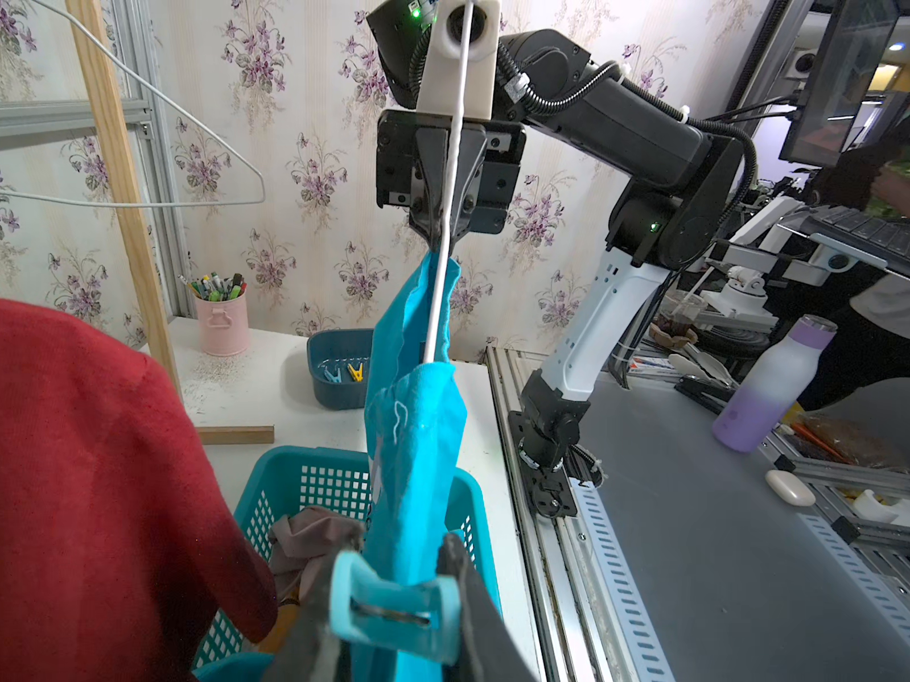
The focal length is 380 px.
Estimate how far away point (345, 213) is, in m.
0.80
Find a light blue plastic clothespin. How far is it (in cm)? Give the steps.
Location: (387, 615)
Edge pixels: (330, 591), (459, 622)
Span in pixels = sqrt((459 - 330)**2 + (622 - 591)**2) = 133 px
True span ~ 2.5 cm
Distance from the camera = focal length * true span / span in pixels = 380 * 2.5 / 133 = 7.1 cm
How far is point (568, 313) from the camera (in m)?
0.86
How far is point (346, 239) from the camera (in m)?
0.83
